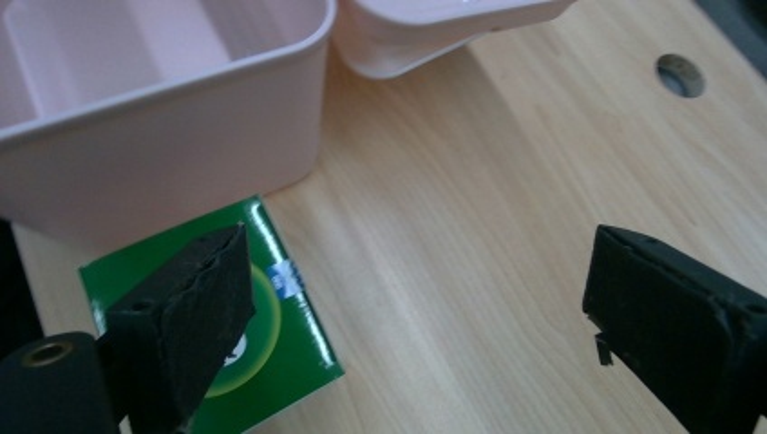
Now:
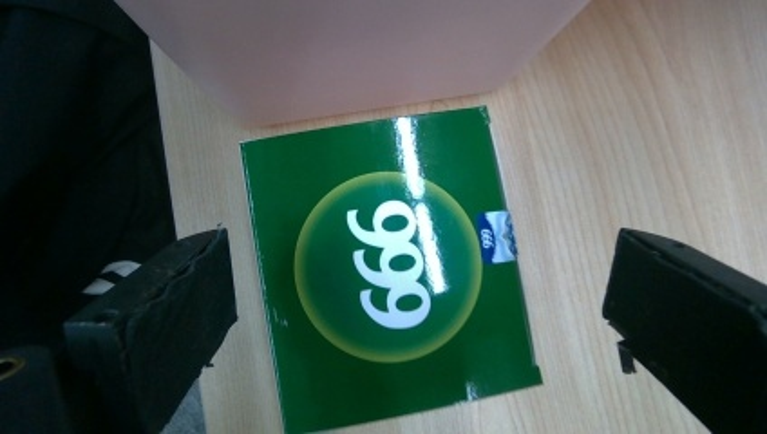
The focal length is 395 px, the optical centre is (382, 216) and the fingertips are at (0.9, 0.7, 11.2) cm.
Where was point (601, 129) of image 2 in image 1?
[396, 182]
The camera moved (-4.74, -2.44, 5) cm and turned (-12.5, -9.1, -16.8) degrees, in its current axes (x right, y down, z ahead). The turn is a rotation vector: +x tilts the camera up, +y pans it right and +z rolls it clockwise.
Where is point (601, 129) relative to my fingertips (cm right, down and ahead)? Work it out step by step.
Match in image 1: (396, 182)
Lens distortion: small
With the camera's turn undone = (396, 182) rotated by (12.5, 9.1, 16.8) degrees = (484, 107)
Shift in x = 484 − 601 = -117 px
Pixels from centre = 484 − 382 = 102 px
Depth = (focal length × move right − pixels from centre × move ahead) / shift = (395 × (-4.74) − 102 × 5) / (-117) = (-1872.3 − 510) / (-117) = -2382.3 / (-117) = 20.4 cm
Right of the camera = (x − centre x) × depth / focal length = (601 − 382) × 20.4 / 395 = 11.3 cm
Down from the camera = (y − centre y) × depth / focal length = (129 − 216) × 20.4 / 395 = -4.5 cm
Offset = (right, down, depth) − fingertips = (11.3, -4.5, 20.4) − (0.9, 0.7, 11.2) = (10.4, -5.2, 9.2) cm
Between the fingers? no
